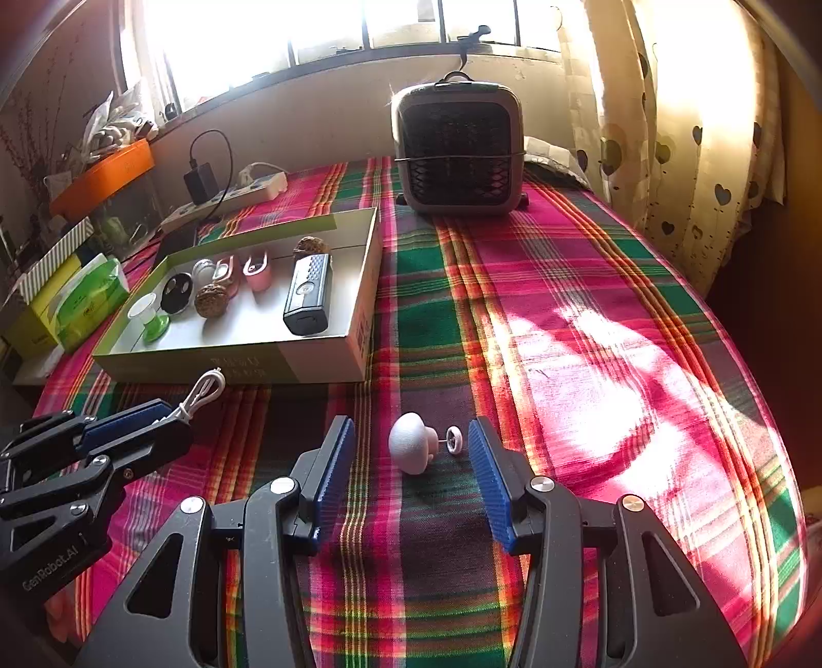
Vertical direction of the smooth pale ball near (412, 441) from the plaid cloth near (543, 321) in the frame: down
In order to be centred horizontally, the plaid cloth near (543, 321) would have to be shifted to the left.
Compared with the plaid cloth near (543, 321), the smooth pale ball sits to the left in the photo.
